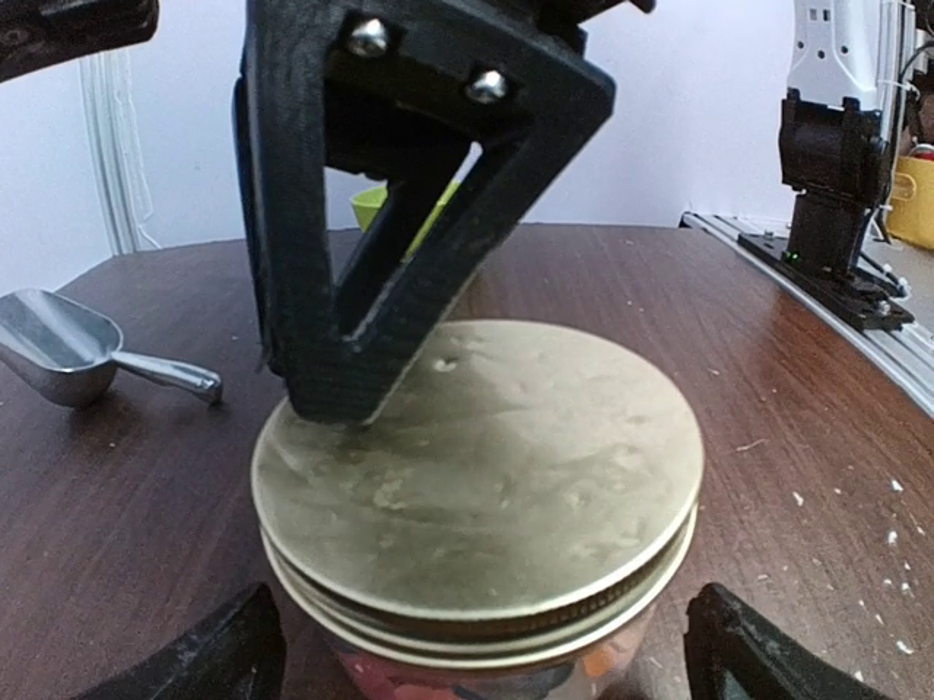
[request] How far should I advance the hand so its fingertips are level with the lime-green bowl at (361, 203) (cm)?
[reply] Estimated 33.7 cm.
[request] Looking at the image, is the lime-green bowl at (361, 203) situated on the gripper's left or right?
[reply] Left, that's it.
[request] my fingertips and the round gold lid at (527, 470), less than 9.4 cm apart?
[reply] Yes.
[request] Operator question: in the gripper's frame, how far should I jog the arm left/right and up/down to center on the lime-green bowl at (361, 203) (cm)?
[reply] The gripper should go 10.1 cm left and 5.1 cm up.
